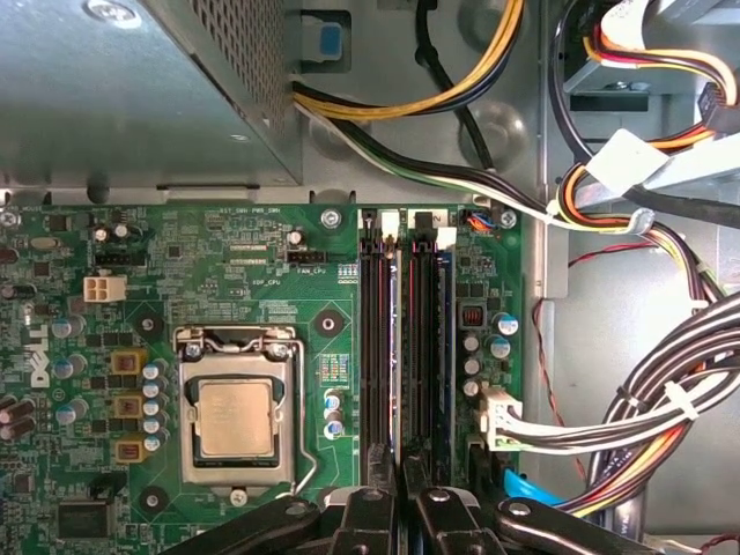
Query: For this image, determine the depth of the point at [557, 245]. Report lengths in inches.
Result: 7.8 in.
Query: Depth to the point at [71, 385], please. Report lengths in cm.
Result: 19.2 cm.
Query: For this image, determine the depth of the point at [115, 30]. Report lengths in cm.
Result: 6.5 cm.
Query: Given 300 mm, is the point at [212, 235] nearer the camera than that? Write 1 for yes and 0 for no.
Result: 1
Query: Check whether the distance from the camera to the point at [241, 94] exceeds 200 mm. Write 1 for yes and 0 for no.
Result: 0
